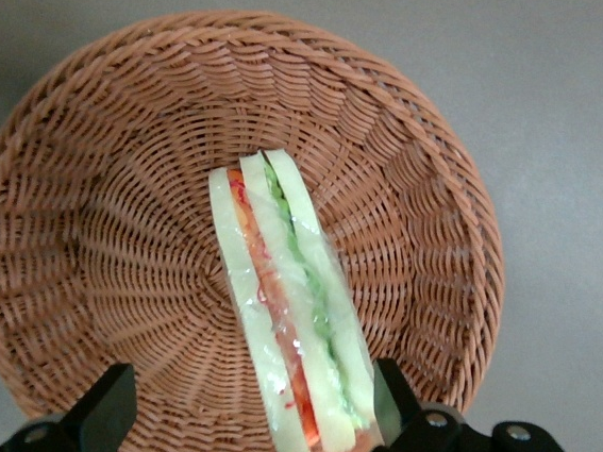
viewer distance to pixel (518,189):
10.0 in.
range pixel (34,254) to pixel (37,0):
6.0 in.
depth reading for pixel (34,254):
9.9 in.
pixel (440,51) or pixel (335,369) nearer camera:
Pixel (335,369).
